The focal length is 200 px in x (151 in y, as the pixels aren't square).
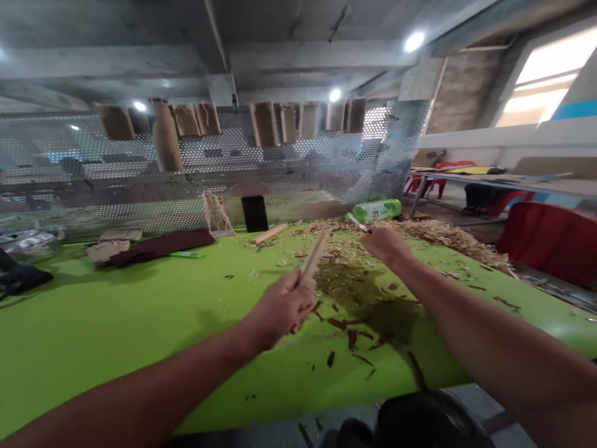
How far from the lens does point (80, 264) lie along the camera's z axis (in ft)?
1.612

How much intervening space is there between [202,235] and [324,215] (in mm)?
507

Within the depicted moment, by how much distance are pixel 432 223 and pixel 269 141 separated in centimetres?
62.6

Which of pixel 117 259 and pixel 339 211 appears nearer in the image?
pixel 117 259

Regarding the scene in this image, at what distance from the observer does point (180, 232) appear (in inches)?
27.64

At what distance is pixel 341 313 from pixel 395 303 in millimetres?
110

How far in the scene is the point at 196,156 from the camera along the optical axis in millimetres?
5645

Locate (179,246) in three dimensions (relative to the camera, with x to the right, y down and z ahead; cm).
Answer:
(-38.4, 9.6, 59.0)

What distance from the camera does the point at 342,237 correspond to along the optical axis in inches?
26.29

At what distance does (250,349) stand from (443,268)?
47.5 cm

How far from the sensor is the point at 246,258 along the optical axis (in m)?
0.533

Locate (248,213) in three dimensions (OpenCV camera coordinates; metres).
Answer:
(-0.181, -0.050, 0.701)

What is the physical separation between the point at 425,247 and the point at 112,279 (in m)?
0.828

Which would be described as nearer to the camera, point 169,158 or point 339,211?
point 169,158

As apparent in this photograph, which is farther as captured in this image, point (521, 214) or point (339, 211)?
point (521, 214)

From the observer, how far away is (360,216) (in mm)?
769

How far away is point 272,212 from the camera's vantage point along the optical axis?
3.036 feet

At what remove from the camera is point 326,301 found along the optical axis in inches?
14.98

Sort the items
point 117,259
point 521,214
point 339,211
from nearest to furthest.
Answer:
point 117,259
point 339,211
point 521,214

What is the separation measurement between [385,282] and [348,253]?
0.136m

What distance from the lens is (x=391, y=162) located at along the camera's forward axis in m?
0.759

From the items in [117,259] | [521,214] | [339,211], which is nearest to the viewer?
[117,259]

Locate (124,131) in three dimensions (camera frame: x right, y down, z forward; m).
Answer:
(-0.452, -0.318, 0.465)
